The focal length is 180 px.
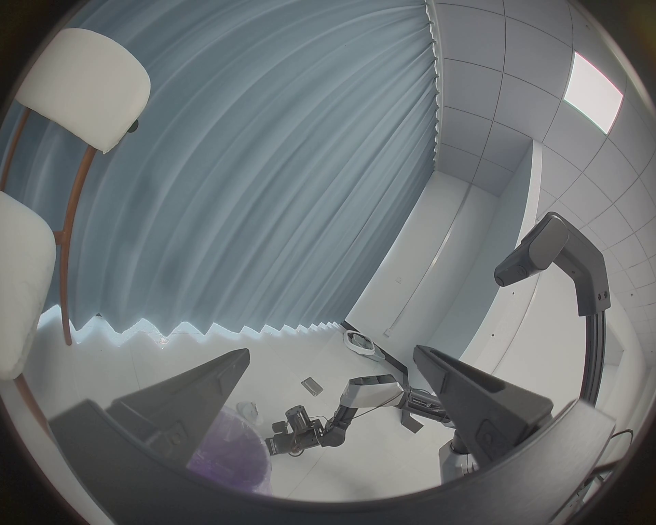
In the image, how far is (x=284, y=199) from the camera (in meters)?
0.734

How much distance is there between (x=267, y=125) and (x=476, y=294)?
6.375 feet

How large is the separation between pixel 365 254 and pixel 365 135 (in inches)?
44.56

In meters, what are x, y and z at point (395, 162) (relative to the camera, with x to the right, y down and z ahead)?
(0.571, -0.856, 1.310)

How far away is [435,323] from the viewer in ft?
6.399

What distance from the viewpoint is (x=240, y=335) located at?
993 millimetres

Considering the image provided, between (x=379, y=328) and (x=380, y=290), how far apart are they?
51.0 cm

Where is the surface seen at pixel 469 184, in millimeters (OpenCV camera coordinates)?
(2101, -1178, 2058)

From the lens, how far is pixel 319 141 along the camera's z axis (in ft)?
2.352

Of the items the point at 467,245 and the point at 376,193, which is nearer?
the point at 376,193

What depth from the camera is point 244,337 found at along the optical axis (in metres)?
1.009

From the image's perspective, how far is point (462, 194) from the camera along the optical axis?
2.089 m

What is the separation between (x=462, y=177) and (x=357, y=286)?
2.251m

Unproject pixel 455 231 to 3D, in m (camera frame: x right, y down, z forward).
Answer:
(1.720, -0.434, 2.059)

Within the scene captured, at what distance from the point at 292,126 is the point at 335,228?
0.713m

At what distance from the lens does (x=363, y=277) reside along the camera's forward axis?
211.9 centimetres

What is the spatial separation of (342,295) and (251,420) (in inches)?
58.93

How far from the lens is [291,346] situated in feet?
4.063

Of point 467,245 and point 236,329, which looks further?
point 467,245

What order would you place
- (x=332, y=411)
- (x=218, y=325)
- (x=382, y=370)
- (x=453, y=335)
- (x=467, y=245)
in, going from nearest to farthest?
(x=332, y=411)
(x=218, y=325)
(x=453, y=335)
(x=382, y=370)
(x=467, y=245)

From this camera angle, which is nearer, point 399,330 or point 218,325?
point 218,325

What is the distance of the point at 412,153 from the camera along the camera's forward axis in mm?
1469

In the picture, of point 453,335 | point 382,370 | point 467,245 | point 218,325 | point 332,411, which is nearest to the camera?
point 332,411
